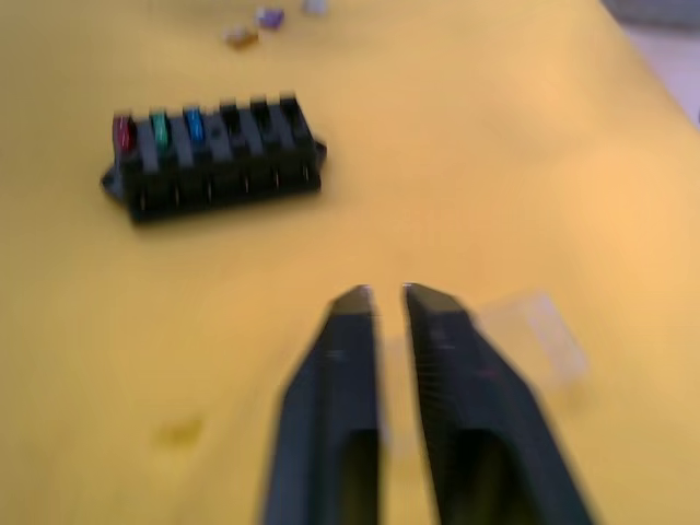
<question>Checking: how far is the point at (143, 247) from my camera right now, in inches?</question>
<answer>Around 7.5 in</answer>
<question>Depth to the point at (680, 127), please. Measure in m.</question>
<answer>Around 0.326 m</answer>
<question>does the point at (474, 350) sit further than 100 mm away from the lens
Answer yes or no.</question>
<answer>No</answer>
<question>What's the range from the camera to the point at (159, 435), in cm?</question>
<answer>Around 14.9 cm</answer>
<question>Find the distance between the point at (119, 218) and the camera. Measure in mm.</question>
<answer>Around 195 mm</answer>
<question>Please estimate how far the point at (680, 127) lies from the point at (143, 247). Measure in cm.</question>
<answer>Around 38.7 cm</answer>
